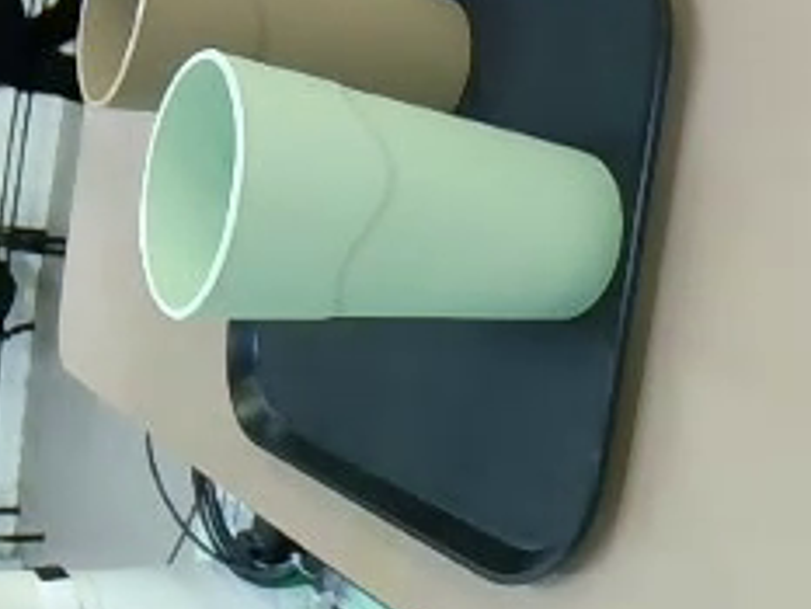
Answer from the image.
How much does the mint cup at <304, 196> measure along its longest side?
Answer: around 17.0 cm
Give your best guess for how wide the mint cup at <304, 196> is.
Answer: around 7.2 cm
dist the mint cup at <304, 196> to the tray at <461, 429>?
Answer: around 19.2 cm
